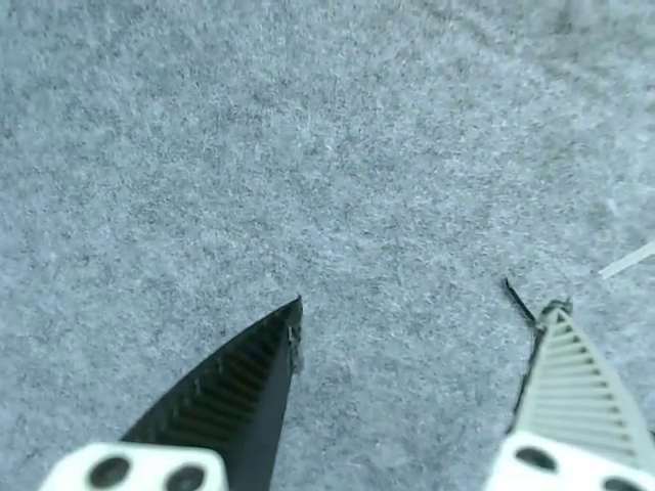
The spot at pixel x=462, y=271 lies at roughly 15.5 cm from the camera.
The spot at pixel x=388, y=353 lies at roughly 16.6 cm from the camera.
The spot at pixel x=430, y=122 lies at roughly 14.8 cm from the camera.
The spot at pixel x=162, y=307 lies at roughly 18.0 cm from the camera.
